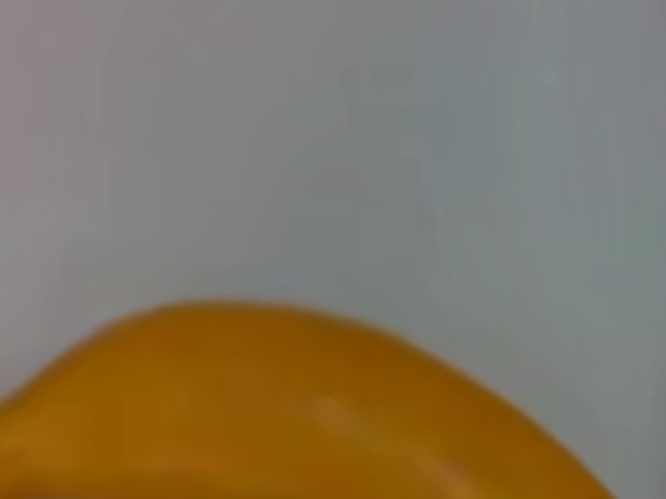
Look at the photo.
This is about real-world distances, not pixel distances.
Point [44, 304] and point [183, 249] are 2.6 cm apart.
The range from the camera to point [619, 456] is 22.8 cm.
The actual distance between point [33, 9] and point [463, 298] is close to 9.8 cm.
